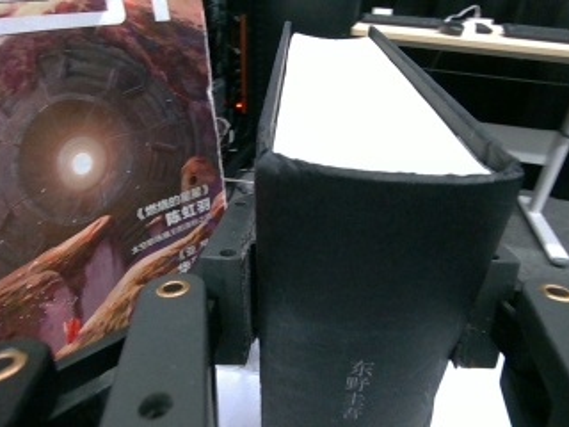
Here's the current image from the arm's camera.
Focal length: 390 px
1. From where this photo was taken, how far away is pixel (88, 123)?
15.5 cm.
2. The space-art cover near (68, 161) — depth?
15.3 cm.
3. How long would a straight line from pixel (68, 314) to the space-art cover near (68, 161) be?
6.4 cm.
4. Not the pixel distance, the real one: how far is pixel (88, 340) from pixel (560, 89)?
189.9 cm.
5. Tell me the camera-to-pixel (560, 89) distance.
150.9 cm.
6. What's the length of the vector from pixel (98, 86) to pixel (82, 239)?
6.2 cm.
